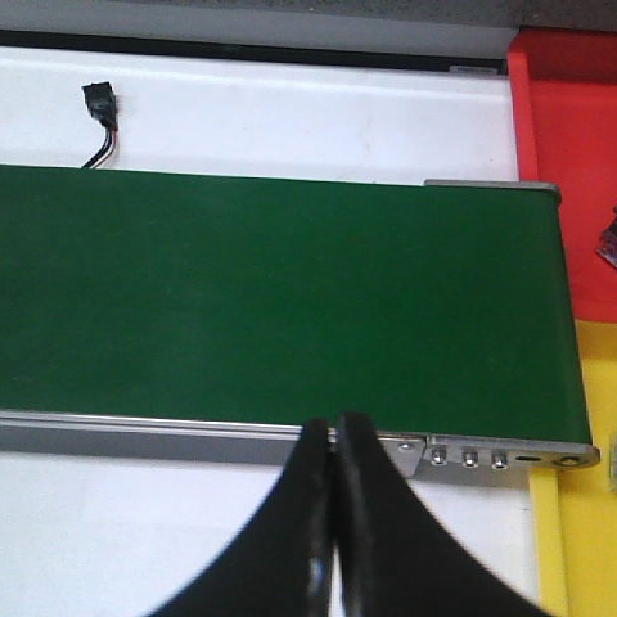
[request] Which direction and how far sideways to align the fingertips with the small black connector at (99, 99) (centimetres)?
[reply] 18.0 centimetres left
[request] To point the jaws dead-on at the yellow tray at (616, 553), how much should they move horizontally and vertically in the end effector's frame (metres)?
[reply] 0.143 metres right; 0.171 metres down
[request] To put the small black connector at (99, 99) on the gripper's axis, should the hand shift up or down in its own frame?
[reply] up
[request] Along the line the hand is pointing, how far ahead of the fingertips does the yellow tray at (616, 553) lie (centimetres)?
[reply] 16.6 centimetres
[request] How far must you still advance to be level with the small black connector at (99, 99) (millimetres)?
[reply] 399 millimetres
